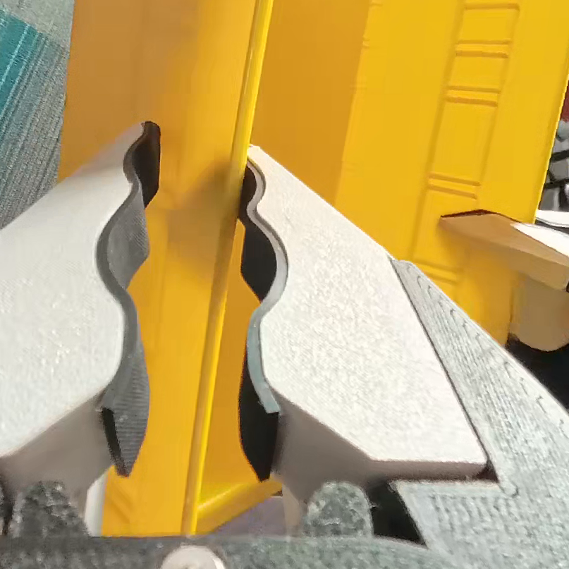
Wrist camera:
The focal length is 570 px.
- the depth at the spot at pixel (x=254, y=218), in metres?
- 0.103 m from the camera.
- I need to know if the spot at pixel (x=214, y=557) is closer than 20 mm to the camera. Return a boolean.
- False
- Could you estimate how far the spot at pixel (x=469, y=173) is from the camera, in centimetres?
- 29.7 cm.
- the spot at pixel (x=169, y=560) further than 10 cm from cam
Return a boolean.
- False
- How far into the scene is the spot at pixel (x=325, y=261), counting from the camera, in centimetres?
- Somewhere near 9.7 cm.
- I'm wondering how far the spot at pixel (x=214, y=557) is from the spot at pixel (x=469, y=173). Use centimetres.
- Straight line: 27.2 cm.
